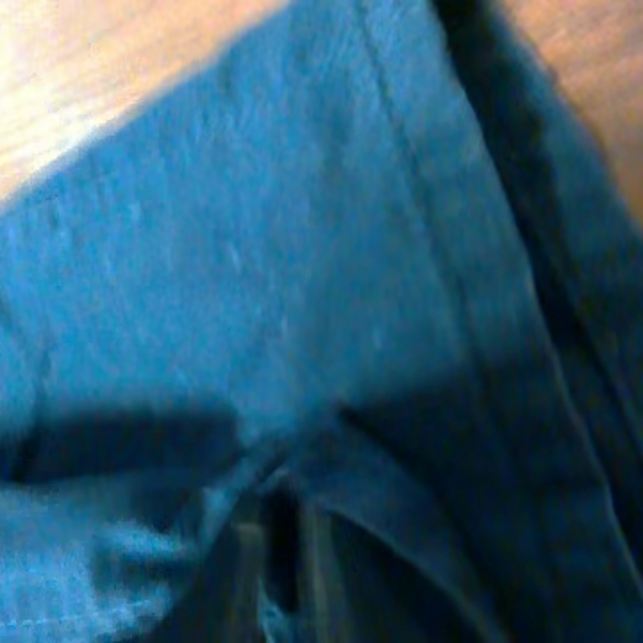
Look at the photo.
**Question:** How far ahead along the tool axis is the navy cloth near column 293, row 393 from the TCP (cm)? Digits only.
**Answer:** 2.0

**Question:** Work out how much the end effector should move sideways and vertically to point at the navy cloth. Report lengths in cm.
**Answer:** right by 0.2, up by 1.4

